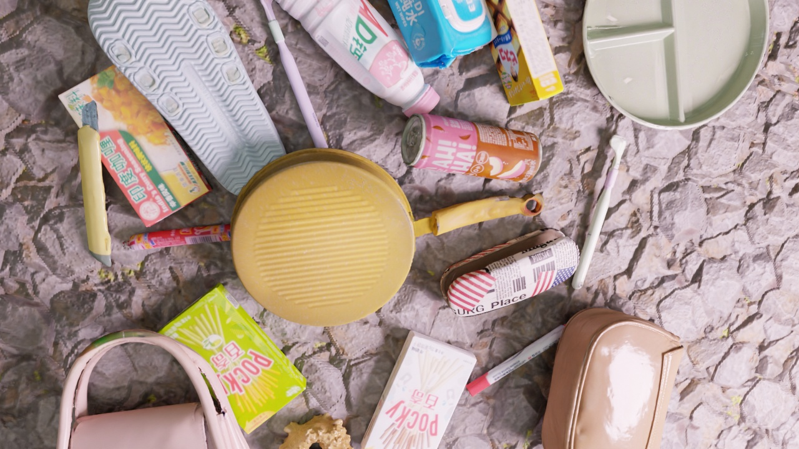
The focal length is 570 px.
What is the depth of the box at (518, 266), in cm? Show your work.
Edges: (444, 297), (577, 245)
Real span ≈ 16.3 cm
Span in the image = √((577 − 444)² + (297 − 245)²) = 143 px
Depth = focal length × real span ÷ span in the image = 570 × 16.3 ÷ 143 = 65.0 cm
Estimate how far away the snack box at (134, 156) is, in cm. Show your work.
Edges: (90, 77), (179, 209)
Real span ≈ 16.6 cm
Span in the image = √((179 − 90)² + (209 − 77)²) = 159 px
Depth = focal length × real span ÷ span in the image = 570 × 16.6 ÷ 159 = 59.5 cm
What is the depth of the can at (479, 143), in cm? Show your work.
Edges: (401, 137), (540, 160)
Real span ≈ 15.2 cm
Span in the image = √((540 − 401)² + (160 − 137)²) = 141 px
Depth = focal length × real span ÷ span in the image = 570 × 15.2 ÷ 141 = 61.4 cm
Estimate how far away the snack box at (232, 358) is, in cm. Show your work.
Edges: (188, 306), (278, 411)
Real span ≈ 15.5 cm
Span in the image = √((278 − 188)² + (411 − 306)²) = 138 px
Depth = focal length × real span ÷ span in the image = 570 × 15.5 ÷ 138 = 64.0 cm
